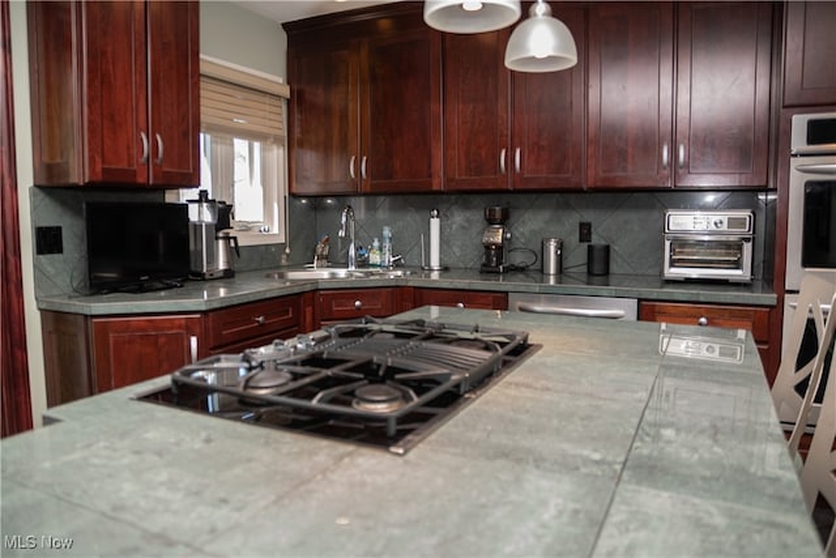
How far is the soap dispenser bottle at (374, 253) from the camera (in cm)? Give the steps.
Endpoints: (374, 237), (374, 266)
Physical size ~ 18.7 cm
Apparent size = 266 - 237 = 29 px
Focal length ~ 630 px
Depth = focal length * physical size / apparent size = 630 * 18.7 / 29 = 406.2 cm
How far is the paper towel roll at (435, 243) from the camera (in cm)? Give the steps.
Endpoints: (435, 216), (434, 269)
Physical size ~ 33.5 cm
Apparent size = sqrt((435 - 434)**2 + (269 - 216)**2) = 53 px
Depth = focal length * physical size / apparent size = 630 * 33.5 / 53 = 398.2 cm
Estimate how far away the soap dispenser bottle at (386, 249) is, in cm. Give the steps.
Endpoints: (386, 225), (386, 267)
Physical size ~ 28.2 cm
Apparent size = 267 - 225 = 42 px
Depth = focal length * physical size / apparent size = 630 * 28.2 / 42 = 423.0 cm
